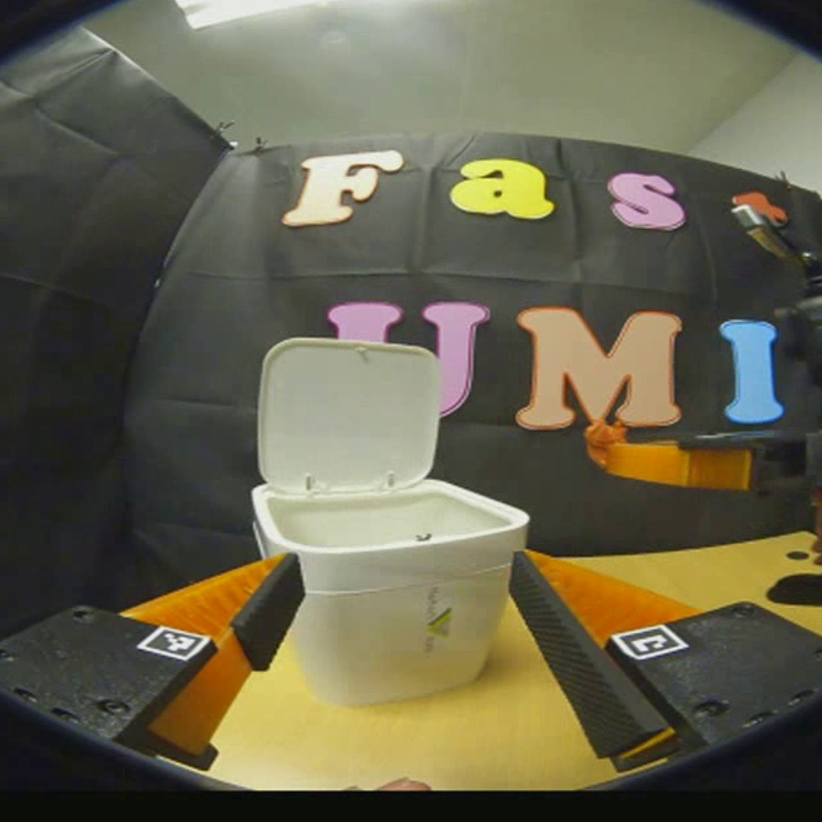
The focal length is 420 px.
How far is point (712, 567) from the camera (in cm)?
60.7
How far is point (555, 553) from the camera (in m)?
0.777
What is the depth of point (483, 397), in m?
0.790
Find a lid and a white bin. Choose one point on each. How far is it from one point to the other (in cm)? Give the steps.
Lid: pixel (350, 393), depth ≈ 42.7 cm
White bin: pixel (338, 512), depth ≈ 42.0 cm
Gap in the image plane ≈ 14.4 cm
Depth gap = 42.7 − 42.0 = 0.7 cm
Total distance = √(gap in the image plane² + depth gap²) = √(14.4² + 0.7²) = 14.4 cm
